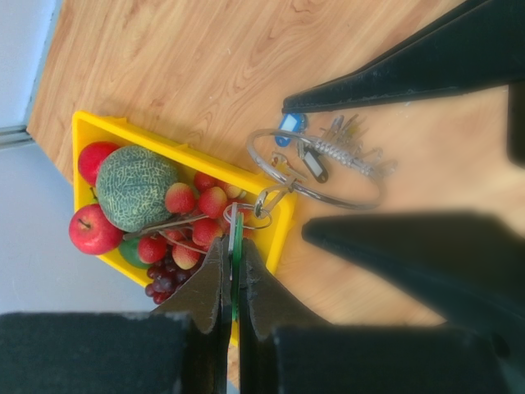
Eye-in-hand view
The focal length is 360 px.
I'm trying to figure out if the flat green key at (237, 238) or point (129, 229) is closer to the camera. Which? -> the flat green key at (237, 238)
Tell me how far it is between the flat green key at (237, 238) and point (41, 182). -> 0.724 meters
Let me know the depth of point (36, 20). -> 0.562 meters
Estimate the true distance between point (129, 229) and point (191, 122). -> 0.171 meters
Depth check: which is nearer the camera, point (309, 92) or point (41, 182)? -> point (309, 92)
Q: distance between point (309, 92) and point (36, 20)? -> 0.641 meters
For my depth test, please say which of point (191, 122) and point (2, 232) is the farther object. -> point (2, 232)
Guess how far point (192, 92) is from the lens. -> 0.481 meters
